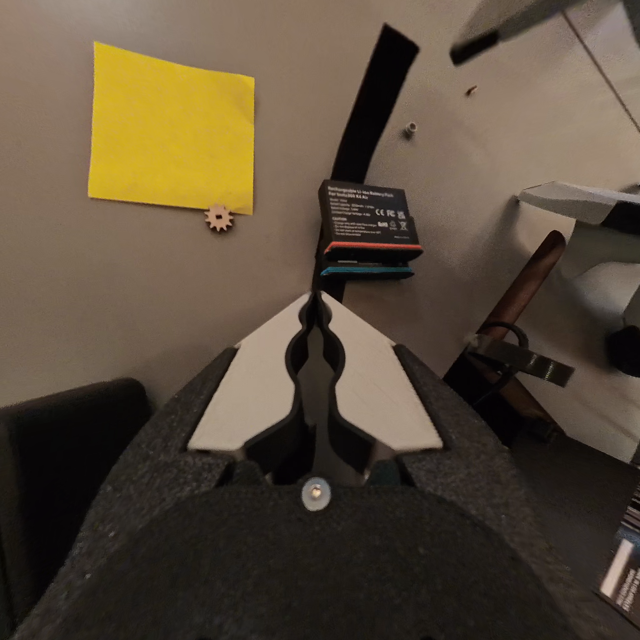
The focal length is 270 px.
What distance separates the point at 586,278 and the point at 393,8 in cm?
24.9

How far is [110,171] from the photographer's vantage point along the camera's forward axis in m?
0.133

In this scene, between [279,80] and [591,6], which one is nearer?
[279,80]

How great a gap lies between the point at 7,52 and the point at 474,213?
0.270 meters

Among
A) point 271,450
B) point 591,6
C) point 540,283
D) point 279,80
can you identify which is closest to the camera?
point 271,450

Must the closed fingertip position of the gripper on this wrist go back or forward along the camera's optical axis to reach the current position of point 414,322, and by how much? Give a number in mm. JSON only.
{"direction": "forward", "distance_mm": 22}

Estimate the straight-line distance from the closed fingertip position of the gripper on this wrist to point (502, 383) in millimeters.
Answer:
134

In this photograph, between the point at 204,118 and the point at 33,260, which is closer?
the point at 33,260

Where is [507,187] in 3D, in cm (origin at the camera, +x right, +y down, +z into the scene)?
(14.1, -10.0, 20.3)

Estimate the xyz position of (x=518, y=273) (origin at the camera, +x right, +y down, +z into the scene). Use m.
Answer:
(0.148, -0.034, 0.201)

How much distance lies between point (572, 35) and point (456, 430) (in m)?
0.372

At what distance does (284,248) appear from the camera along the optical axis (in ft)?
0.507

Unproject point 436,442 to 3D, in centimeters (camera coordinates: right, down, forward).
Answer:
(2.8, 3.0, 6.5)

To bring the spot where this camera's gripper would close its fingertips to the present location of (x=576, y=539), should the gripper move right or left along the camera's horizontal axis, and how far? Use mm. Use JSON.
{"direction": "right", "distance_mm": 157}

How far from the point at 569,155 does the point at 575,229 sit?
0.286ft

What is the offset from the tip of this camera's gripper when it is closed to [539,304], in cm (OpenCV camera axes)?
(16.8, 0.3, 5.2)

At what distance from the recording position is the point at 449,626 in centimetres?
3.8

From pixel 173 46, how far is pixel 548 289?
0.291 metres

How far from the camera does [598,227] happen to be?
0.577 feet

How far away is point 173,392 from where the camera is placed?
5.30 inches

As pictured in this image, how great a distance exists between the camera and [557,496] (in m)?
0.180

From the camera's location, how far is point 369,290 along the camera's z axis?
0.549 feet

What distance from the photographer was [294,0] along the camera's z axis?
165mm

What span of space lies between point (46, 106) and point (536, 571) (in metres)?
0.235

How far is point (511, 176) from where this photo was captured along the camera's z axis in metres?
0.205

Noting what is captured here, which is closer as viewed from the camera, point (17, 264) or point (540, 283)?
point (17, 264)

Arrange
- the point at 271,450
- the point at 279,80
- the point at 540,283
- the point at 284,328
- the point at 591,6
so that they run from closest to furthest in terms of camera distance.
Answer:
the point at 271,450 < the point at 284,328 < the point at 279,80 < the point at 540,283 < the point at 591,6
